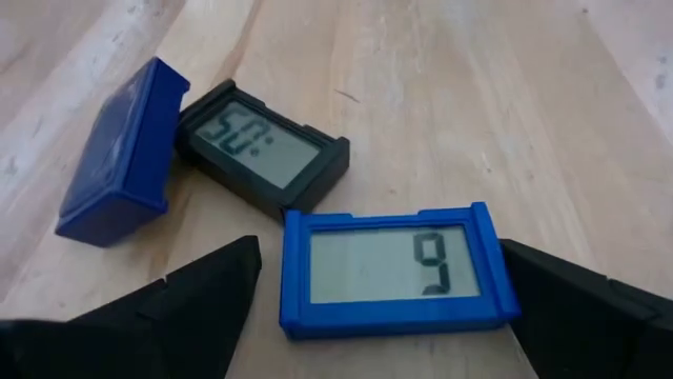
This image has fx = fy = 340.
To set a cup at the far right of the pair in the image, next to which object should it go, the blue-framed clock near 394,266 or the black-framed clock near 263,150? the blue-framed clock
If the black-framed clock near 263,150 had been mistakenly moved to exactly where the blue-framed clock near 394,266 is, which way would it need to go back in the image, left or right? left
